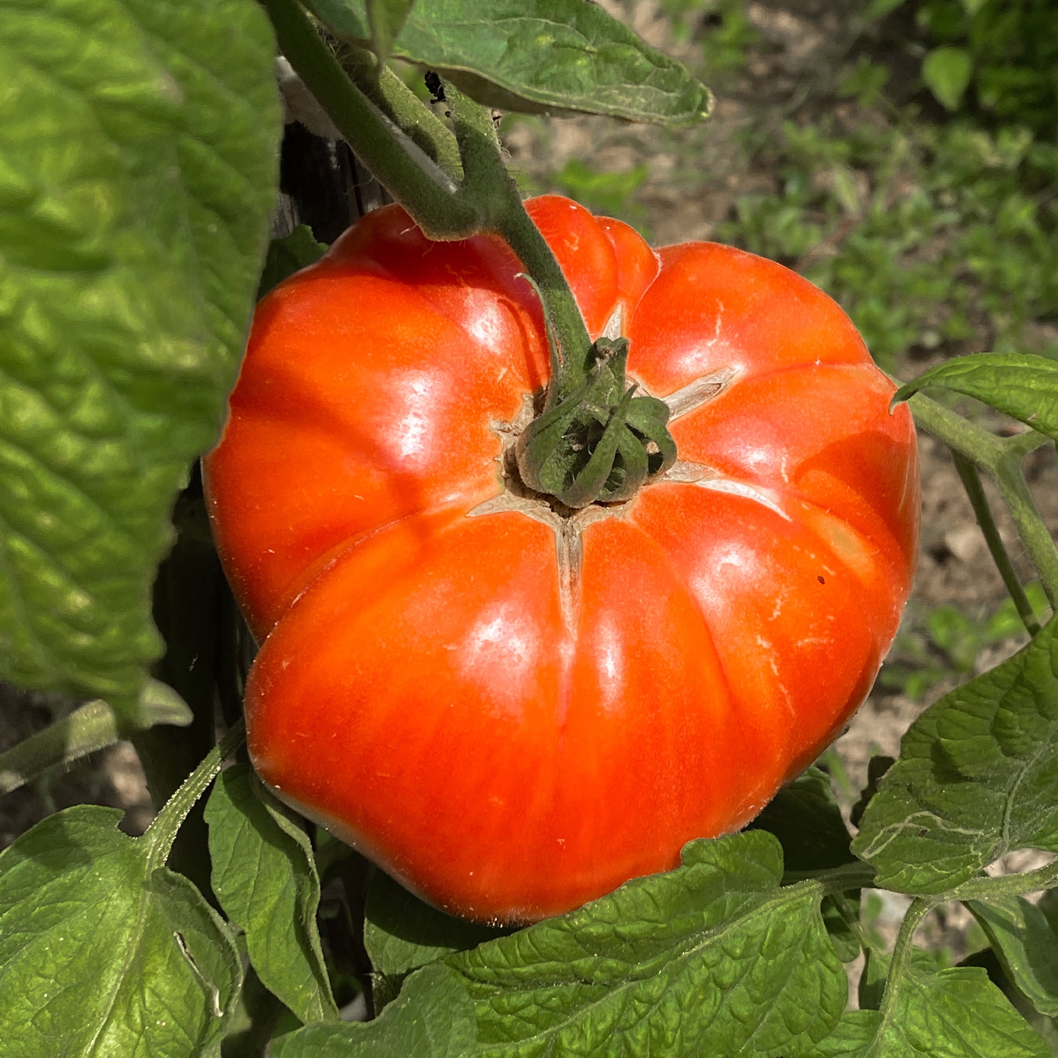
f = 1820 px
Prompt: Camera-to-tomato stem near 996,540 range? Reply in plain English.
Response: The tomato stem near 996,540 sits about 13.4 inches away.

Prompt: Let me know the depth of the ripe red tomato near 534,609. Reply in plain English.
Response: 10.2 inches from the camera.

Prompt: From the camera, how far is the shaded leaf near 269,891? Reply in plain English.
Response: About 10.9 inches.

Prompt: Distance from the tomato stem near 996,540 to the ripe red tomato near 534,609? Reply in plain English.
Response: It comes to 4.7 inches.

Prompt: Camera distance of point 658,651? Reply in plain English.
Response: Estimated at 10.2 inches.

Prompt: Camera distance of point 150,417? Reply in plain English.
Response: Depth: 7.3 inches.

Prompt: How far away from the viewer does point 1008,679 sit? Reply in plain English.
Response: It's 9.5 inches away.

